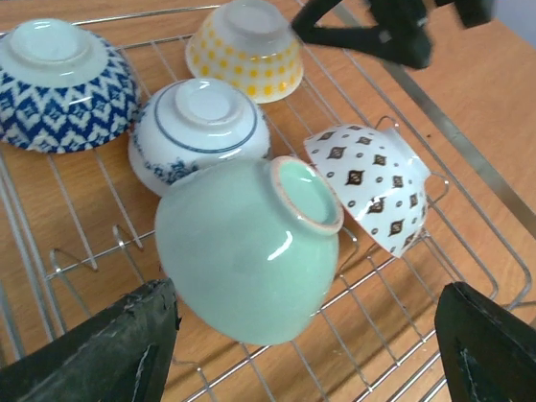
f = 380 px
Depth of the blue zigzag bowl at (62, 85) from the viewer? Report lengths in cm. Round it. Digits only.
26
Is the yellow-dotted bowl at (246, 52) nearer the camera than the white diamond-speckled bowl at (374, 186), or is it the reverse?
white diamond-speckled bowl
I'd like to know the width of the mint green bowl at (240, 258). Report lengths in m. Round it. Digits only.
0.10
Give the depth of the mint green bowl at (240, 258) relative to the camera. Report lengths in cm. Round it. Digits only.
19
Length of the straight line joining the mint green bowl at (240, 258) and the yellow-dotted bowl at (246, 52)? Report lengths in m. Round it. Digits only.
0.22
